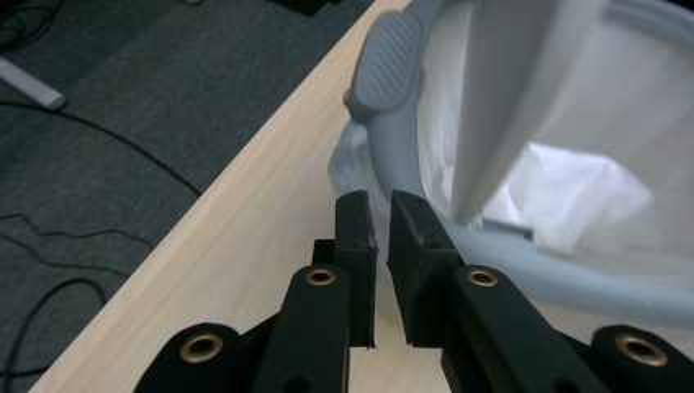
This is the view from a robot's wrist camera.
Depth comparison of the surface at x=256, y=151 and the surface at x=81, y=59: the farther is the surface at x=81, y=59.
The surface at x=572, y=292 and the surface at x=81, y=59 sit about 182.7 centimeters from each other.
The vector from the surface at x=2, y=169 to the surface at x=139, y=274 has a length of 124.8 centimeters.
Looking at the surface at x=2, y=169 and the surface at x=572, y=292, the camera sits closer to the surface at x=572, y=292.
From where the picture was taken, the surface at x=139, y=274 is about 37.2 centimeters away.
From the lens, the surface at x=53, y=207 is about 112.1 centimeters away.
